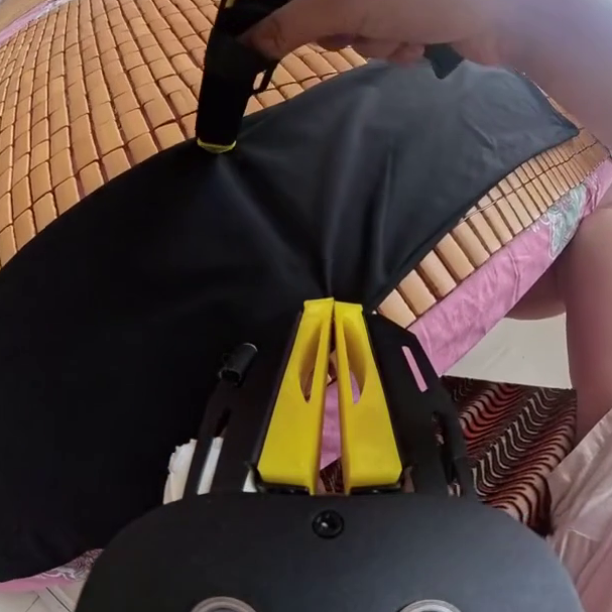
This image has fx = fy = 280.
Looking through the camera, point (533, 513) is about one hundred eighty-eight millimetres away.
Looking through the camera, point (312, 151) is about two hundred seven millimetres away.
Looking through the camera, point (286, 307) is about one hundred eighty-three millimetres away.
